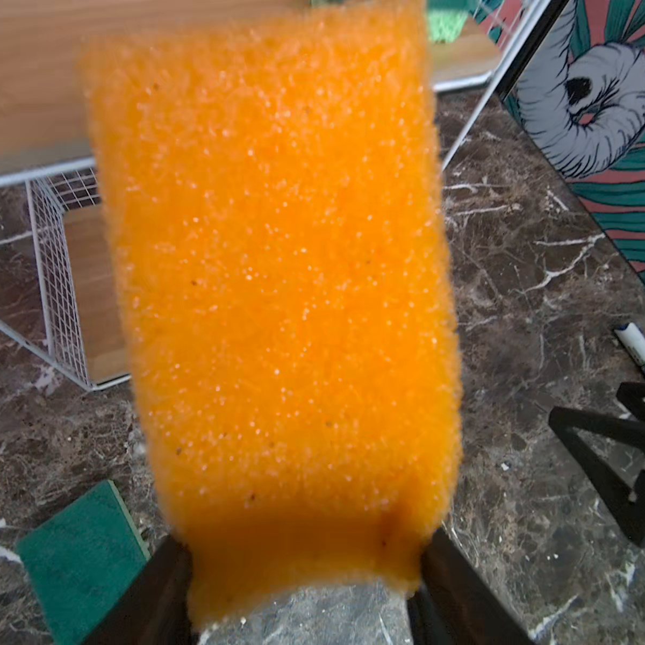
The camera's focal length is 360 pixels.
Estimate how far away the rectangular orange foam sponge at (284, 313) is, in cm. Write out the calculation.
Actual size ≈ 6.8 cm
Edge pixels: (127, 336), (451, 290)
Size in the image = sqrt((451 - 127)^2 + (336 - 290)^2) = 327 px
Depth = focal length * actual size / size in the image = 360 * 6.8 / 327 = 7.5 cm
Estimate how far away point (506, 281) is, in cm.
45.7
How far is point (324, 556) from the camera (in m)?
0.08
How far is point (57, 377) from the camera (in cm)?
34.4
